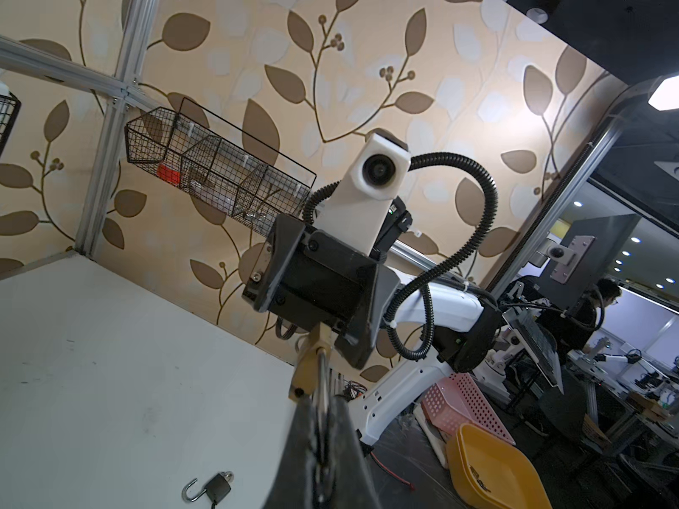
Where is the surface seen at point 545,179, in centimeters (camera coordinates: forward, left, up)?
(71.4, -49.6, 16.9)

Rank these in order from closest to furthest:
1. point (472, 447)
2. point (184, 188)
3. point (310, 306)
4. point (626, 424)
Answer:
1. point (310, 306)
2. point (184, 188)
3. point (472, 447)
4. point (626, 424)

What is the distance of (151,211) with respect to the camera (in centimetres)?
74.7

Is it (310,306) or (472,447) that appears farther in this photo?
(472,447)

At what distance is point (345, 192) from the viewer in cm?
20.5

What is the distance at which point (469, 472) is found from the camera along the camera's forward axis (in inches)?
27.15

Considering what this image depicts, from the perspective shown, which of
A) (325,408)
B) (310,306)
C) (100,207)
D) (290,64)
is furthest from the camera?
(100,207)

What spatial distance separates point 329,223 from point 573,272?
70.1 centimetres

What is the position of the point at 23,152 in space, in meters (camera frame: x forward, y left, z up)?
(0.511, 0.611, 0.185)

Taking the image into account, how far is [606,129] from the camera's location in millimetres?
651

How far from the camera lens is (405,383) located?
50.3cm

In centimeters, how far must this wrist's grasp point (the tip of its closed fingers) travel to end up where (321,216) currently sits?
15.0

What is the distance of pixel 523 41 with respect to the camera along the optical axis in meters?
0.636

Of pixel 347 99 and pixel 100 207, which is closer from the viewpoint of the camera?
pixel 347 99

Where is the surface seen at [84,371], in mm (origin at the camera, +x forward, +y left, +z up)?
(484, 460, -197)

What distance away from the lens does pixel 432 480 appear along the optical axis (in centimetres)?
70.2

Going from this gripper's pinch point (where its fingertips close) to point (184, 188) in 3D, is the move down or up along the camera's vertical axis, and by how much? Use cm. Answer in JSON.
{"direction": "up", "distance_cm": 18.4}

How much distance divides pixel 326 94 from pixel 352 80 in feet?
0.213

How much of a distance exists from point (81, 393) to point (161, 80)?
64.0 centimetres

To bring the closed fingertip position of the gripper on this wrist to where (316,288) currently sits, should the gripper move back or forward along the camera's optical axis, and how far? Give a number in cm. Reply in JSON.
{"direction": "forward", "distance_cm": 12.4}

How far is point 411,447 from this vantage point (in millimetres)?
758

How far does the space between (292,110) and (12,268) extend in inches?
28.05

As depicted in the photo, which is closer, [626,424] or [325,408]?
[325,408]

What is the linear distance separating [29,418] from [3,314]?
0.743 feet

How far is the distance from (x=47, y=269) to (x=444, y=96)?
990 millimetres

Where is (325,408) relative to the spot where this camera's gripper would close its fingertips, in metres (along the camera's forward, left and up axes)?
(-0.005, -0.002, 0.006)

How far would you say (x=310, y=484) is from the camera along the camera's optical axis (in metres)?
0.062
